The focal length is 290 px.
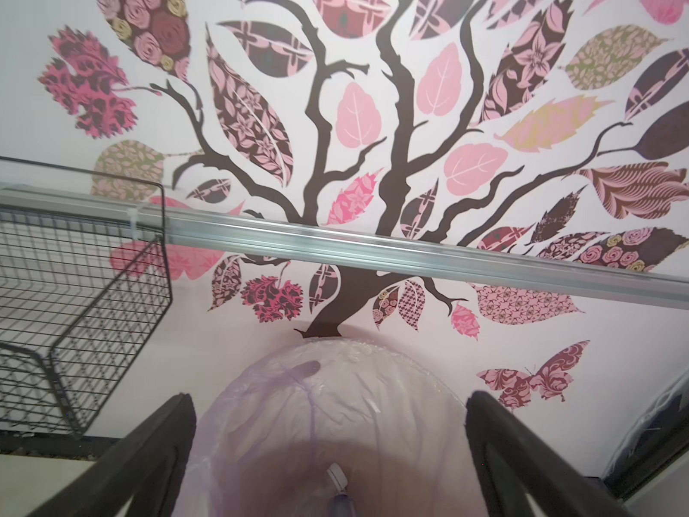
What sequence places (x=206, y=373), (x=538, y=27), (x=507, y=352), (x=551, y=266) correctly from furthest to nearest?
(x=507, y=352) → (x=206, y=373) → (x=551, y=266) → (x=538, y=27)

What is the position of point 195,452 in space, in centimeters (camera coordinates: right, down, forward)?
(-11.7, 14.2, 22.5)

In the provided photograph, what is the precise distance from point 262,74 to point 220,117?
0.06m

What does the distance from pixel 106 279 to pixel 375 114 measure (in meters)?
0.39

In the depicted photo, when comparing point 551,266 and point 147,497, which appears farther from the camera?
point 551,266

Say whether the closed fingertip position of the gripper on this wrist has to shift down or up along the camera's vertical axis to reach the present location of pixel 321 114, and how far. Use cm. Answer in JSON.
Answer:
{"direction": "up", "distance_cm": 18.2}

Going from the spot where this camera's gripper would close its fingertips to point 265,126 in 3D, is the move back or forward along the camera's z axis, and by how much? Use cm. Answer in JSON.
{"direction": "forward", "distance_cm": 18.8}

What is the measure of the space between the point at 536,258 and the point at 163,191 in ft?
1.46

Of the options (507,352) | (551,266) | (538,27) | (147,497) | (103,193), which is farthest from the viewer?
(507,352)

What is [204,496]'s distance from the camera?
206 millimetres

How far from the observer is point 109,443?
0.49 meters

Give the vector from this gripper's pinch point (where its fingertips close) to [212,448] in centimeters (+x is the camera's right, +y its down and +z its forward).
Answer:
(-10.0, 9.6, 13.6)

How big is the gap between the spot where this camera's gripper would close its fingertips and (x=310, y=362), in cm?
27.9

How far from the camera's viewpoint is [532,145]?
31.5cm

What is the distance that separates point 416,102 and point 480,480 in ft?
0.93

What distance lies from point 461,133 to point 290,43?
0.618 feet

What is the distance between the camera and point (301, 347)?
0.34 metres

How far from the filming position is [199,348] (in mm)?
429

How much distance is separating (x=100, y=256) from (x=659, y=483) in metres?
0.99

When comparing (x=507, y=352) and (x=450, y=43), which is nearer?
(x=450, y=43)

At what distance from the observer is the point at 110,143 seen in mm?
278

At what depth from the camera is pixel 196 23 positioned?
0.24 meters

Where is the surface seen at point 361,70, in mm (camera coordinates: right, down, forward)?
(15, -165, 266)

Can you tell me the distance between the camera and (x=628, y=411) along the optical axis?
0.58 m

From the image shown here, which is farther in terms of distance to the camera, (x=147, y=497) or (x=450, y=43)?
(x=450, y=43)

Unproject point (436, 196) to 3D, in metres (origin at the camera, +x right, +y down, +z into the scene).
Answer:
(0.105, -0.068, 0.338)

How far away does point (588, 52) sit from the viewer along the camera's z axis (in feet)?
0.90
